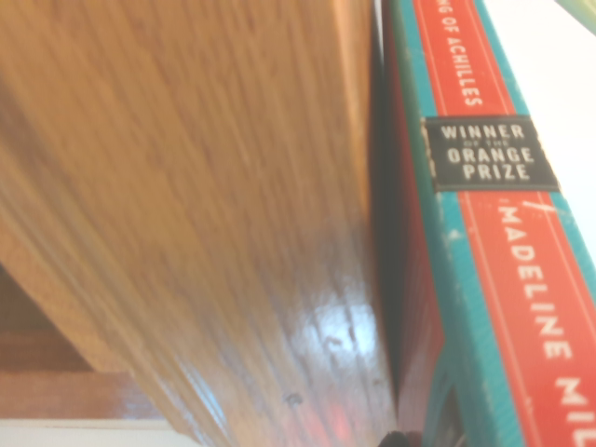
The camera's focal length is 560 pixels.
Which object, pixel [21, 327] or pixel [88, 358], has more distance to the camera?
pixel [21, 327]

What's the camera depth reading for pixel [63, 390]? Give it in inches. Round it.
8

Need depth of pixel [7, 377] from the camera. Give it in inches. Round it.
8

